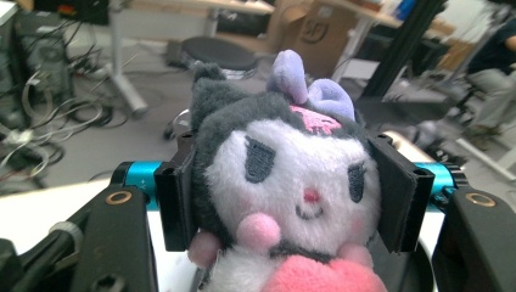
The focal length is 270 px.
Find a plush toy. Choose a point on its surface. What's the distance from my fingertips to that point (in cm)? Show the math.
Where the fingertips would meet: at (280, 163), depth ≈ 11.4 cm
Plush toy: at (285, 180), depth ≈ 7.5 cm
Forward = object depth − fingertip depth = 7.5 − 11.4 = -3.9 cm
Right of the fingertips ≈ -0.2 cm
Down from the fingertips ≈ 0.2 cm
Total distance = √(forward² + right² + down²) = √((-3.9)² + (-0.2)² + 0.2²) = 3.9 cm
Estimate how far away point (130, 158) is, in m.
1.171
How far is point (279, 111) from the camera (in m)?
0.087
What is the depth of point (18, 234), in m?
0.238
